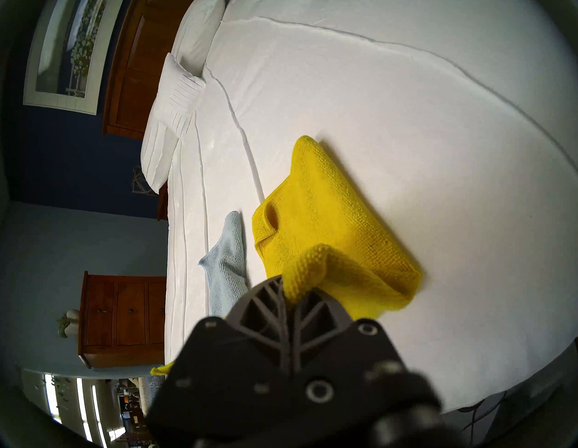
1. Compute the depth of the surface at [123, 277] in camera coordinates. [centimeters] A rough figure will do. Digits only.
165
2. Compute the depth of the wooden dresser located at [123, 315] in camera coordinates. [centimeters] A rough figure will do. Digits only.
147
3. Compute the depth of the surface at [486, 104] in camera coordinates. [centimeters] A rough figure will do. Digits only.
10
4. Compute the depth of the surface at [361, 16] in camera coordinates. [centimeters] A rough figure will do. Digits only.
20
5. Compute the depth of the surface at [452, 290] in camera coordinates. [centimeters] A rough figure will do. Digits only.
11
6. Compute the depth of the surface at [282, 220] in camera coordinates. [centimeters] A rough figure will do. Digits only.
24
